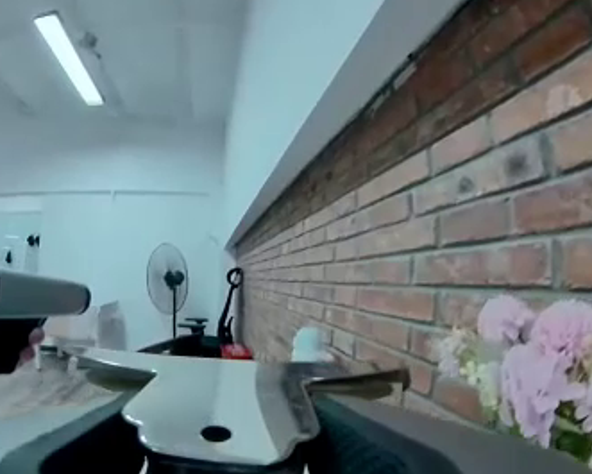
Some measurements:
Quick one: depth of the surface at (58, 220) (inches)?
about 99 inches
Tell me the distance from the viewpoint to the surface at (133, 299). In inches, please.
about 106 inches
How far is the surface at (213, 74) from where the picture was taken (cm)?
about 243 centimeters
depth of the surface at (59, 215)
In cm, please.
about 252 centimeters
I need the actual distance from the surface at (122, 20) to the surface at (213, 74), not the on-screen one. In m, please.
about 1.01 meters
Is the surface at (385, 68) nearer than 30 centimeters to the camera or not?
no
